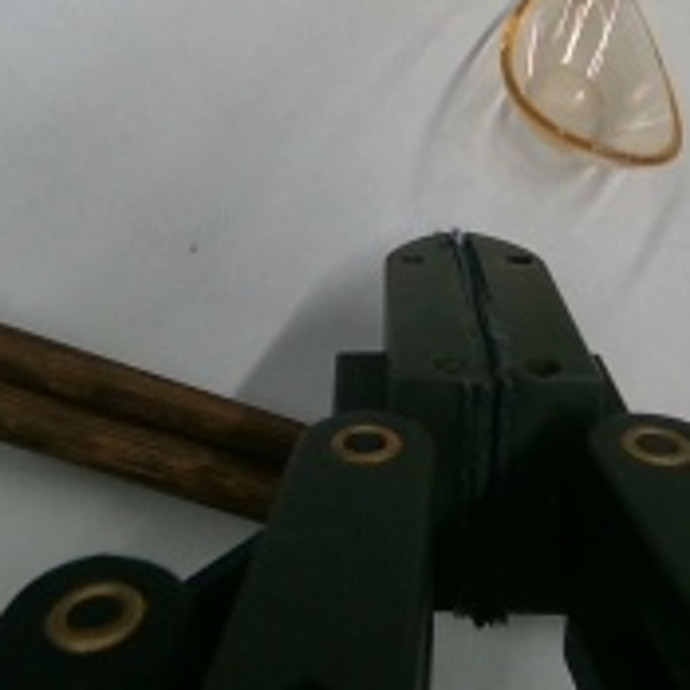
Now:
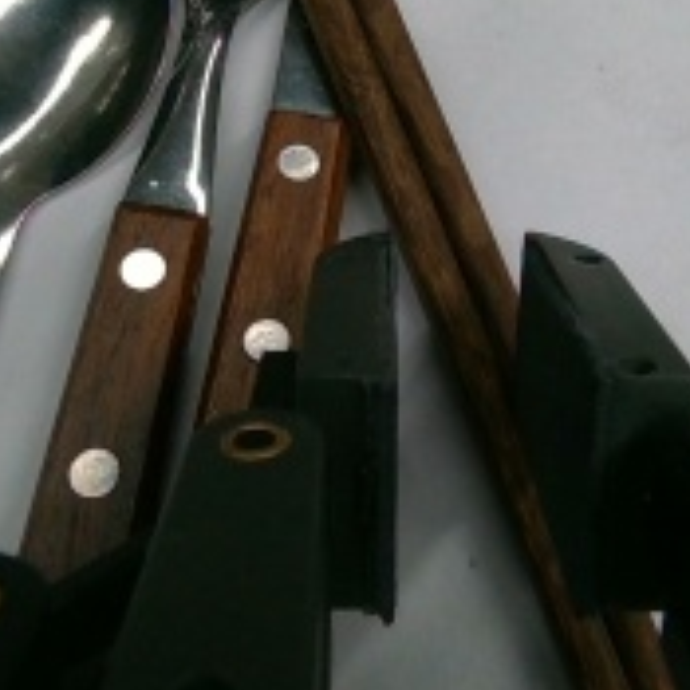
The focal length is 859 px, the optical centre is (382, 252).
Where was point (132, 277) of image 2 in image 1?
out of view
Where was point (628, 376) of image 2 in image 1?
on the gripper
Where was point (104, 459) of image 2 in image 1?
out of view
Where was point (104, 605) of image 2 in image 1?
on the gripper
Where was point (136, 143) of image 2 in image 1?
out of view
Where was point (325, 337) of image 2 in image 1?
on the gripper
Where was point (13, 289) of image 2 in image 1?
out of view
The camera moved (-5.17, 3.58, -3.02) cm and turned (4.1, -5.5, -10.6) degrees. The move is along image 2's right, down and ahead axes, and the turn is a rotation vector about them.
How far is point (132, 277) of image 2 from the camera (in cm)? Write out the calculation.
Match in image 1: out of view, so can't triangulate
Depth by eye ~ 11.4 cm
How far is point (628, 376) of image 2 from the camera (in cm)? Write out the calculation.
Match in image 1: it moves with the camera, so can't triangulate
Depth by eye ~ 7.3 cm
